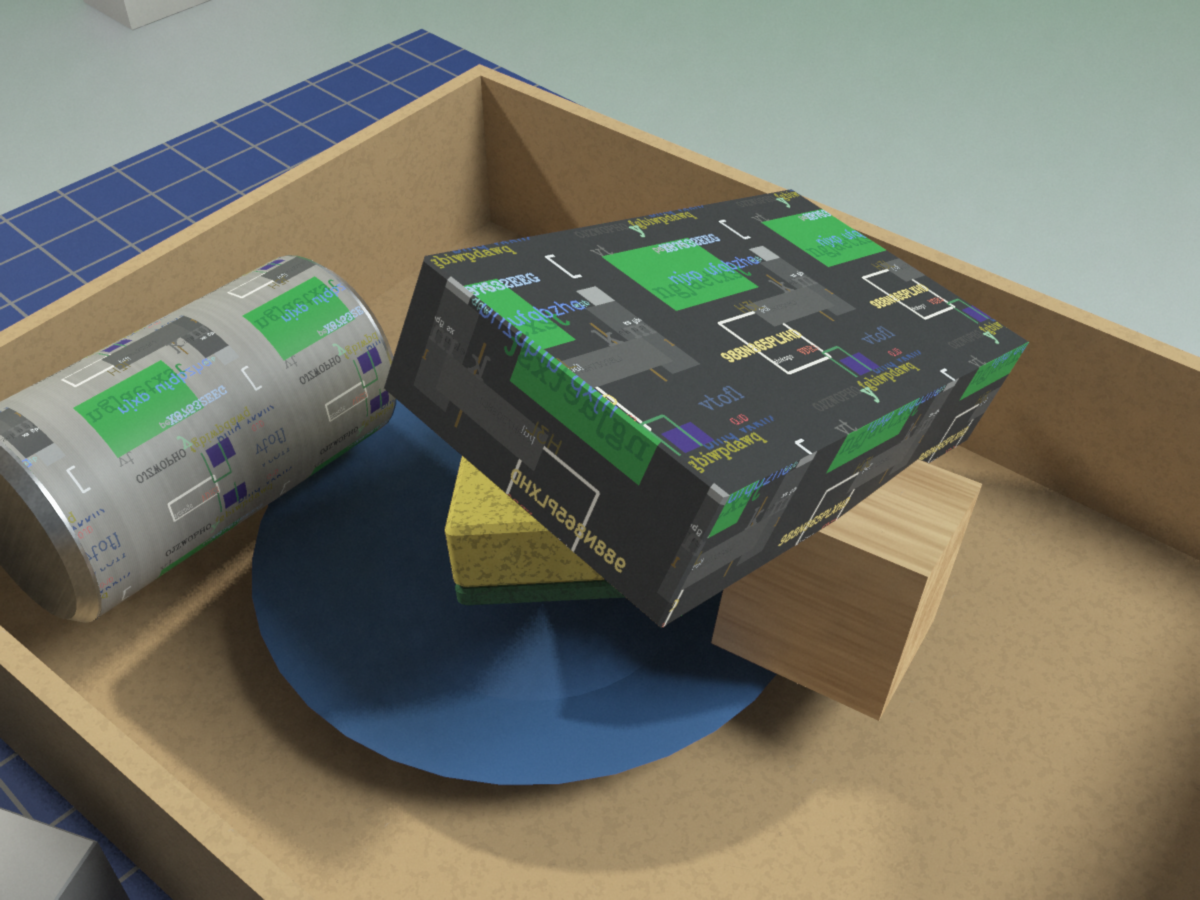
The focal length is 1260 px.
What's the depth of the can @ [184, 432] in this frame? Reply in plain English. The range from the camera to the can @ [184, 432] is 35.5 cm.
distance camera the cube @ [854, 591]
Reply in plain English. The cube @ [854, 591] lies at roughly 33.2 cm from the camera.
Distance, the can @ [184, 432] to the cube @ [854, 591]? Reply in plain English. From the can @ [184, 432] to the cube @ [854, 591] it is 19.0 cm.
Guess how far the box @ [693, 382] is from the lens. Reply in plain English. The depth of the box @ [693, 382] is 28.6 cm.
